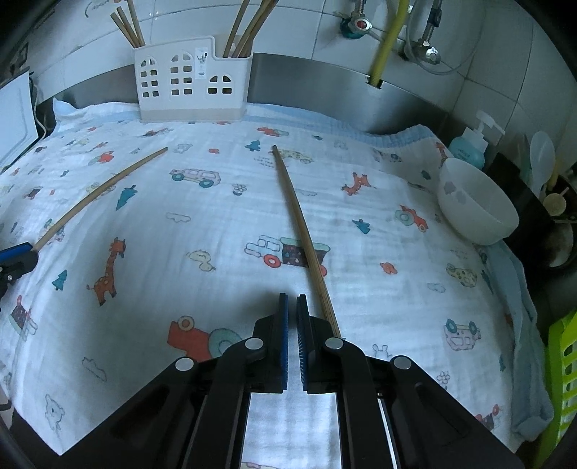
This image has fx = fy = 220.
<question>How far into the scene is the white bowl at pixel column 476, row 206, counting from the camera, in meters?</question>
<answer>0.162 meters or so.</answer>
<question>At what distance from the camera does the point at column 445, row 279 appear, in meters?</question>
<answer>0.161 meters, roughly.</answer>
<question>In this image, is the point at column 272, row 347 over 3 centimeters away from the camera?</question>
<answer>yes</answer>
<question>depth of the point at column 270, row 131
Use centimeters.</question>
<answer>The depth is 28.6 centimeters.</answer>
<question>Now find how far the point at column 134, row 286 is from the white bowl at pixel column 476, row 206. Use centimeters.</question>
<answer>Best guess: 29.9 centimeters.</answer>
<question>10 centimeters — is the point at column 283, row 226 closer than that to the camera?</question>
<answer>no</answer>
